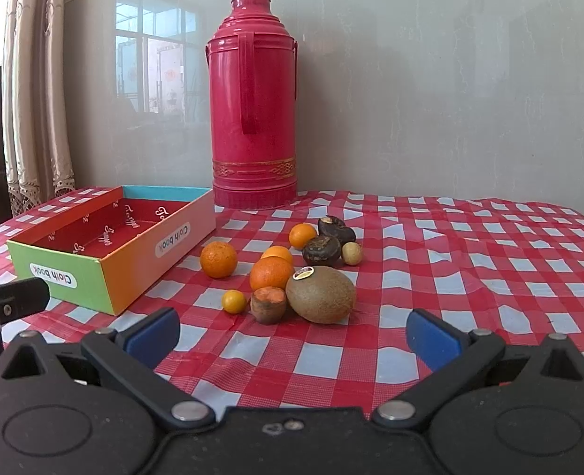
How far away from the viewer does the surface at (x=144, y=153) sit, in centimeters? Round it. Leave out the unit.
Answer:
73
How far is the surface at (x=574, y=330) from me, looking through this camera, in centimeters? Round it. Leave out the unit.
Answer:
22
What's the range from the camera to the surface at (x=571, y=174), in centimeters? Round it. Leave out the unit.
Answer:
53
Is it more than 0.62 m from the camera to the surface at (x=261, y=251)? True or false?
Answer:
False
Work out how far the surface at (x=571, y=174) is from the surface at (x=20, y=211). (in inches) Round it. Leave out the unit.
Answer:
50
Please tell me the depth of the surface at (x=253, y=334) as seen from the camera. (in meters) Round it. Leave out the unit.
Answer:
0.26
